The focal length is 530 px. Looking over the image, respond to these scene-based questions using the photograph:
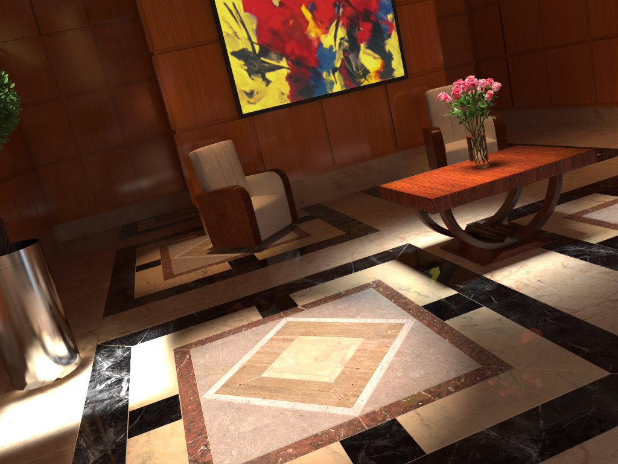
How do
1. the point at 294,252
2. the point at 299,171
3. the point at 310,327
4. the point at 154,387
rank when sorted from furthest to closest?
1. the point at 299,171
2. the point at 294,252
3. the point at 310,327
4. the point at 154,387

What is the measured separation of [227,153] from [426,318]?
2990mm

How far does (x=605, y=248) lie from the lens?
3155mm

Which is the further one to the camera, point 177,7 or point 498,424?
point 177,7

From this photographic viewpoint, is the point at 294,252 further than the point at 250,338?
Yes

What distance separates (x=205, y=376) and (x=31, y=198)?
16.0 feet

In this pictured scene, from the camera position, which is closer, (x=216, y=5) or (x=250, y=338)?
(x=250, y=338)

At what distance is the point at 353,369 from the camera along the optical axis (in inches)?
97.5

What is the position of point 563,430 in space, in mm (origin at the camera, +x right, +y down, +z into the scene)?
(857, 740, 1803)

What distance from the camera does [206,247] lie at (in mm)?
5300

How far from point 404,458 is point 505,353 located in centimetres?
75

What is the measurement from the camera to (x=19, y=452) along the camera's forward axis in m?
2.43

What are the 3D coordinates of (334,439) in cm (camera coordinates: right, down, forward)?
(10, 87, 202)

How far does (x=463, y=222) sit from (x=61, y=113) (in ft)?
18.2

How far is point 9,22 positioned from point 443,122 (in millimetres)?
5564

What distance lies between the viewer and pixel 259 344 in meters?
2.95

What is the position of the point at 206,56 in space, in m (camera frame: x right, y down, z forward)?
(-1.05, -1.58, 5.48)

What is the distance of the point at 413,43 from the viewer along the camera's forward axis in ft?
20.1

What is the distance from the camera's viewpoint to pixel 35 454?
2.38m

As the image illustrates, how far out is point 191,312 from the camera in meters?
3.66

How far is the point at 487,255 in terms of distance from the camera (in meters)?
3.39

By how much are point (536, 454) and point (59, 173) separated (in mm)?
7000

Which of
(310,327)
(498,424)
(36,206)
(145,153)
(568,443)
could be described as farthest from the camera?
(145,153)
